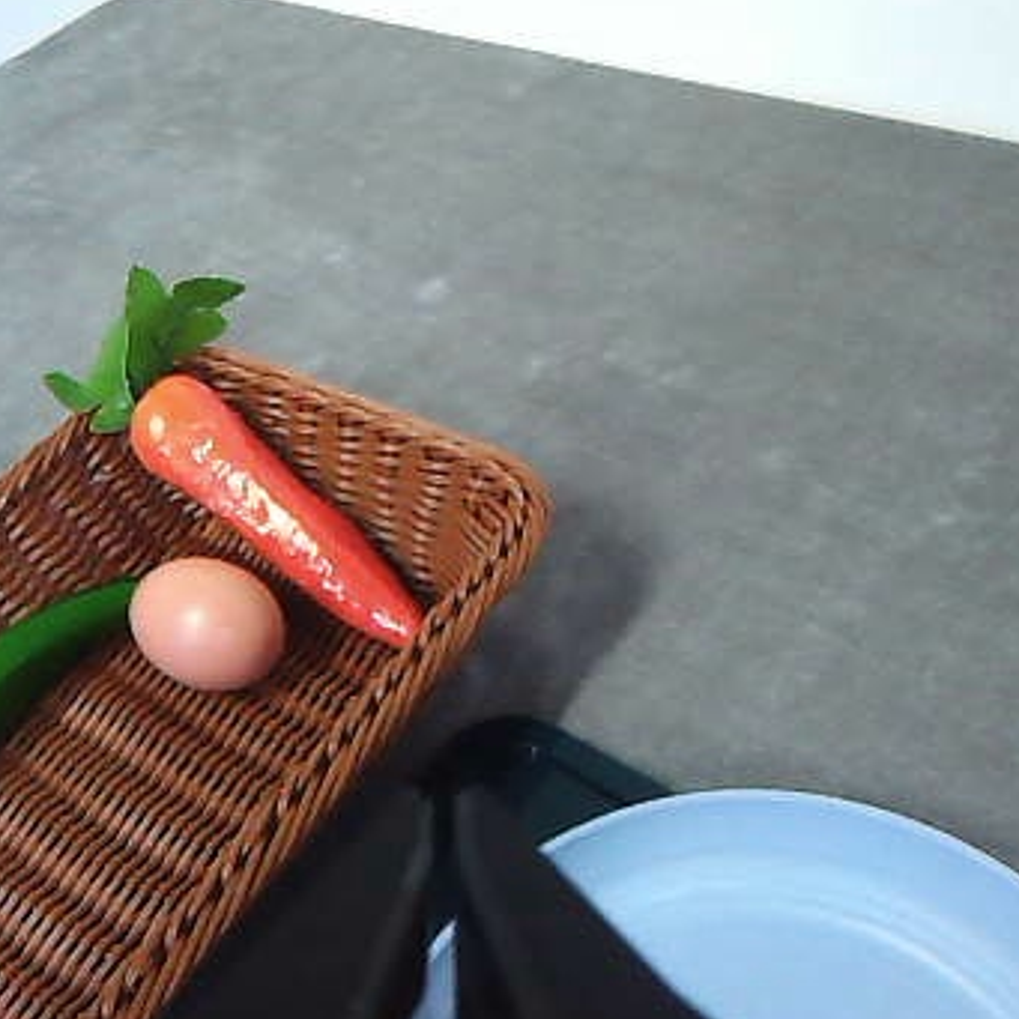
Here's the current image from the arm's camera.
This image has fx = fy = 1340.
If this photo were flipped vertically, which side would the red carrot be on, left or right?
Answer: left
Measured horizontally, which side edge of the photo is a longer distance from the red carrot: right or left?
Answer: right
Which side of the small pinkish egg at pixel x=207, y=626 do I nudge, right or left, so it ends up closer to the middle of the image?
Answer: left
